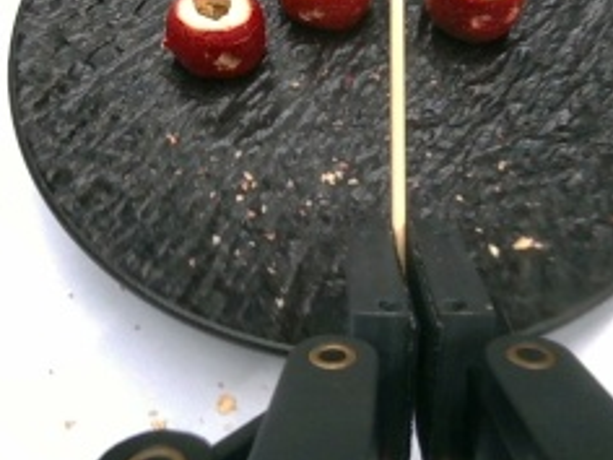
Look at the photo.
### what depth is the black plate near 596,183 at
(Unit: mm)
153mm

